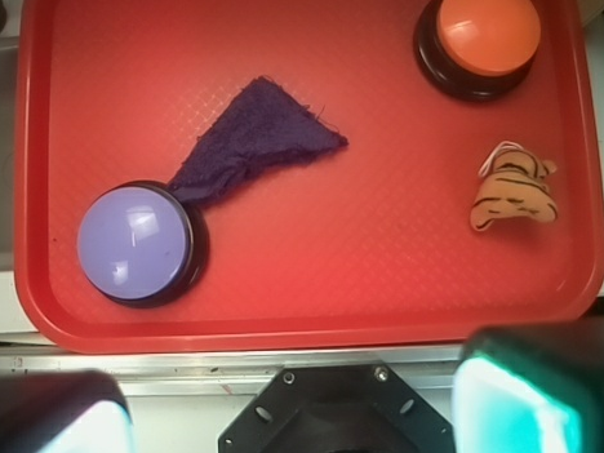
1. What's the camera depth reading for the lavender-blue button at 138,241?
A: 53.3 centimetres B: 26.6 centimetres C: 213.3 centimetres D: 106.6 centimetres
B
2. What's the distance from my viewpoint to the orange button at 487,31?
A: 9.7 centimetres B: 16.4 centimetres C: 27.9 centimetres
C
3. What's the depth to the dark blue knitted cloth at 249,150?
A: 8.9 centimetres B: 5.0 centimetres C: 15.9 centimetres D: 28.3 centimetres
D
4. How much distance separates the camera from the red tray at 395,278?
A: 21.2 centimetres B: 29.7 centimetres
B
